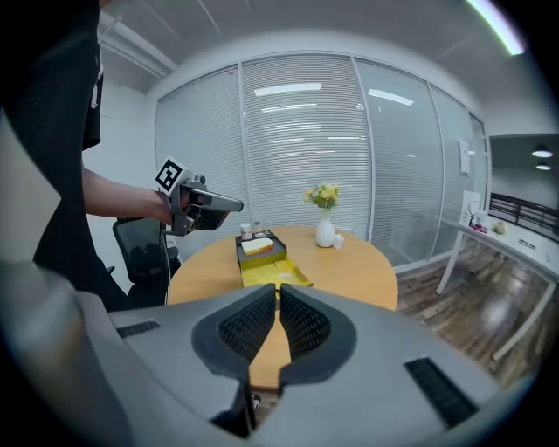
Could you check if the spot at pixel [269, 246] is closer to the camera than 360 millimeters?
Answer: no
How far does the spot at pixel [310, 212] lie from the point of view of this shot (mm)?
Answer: 1159 millimeters
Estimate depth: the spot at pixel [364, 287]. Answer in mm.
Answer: 361 millimeters
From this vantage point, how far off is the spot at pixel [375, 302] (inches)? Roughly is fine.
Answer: 12 inches
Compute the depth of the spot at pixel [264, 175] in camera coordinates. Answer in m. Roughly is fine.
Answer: 1.11 meters
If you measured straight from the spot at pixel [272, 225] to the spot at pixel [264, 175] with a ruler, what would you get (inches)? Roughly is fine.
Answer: 18 inches
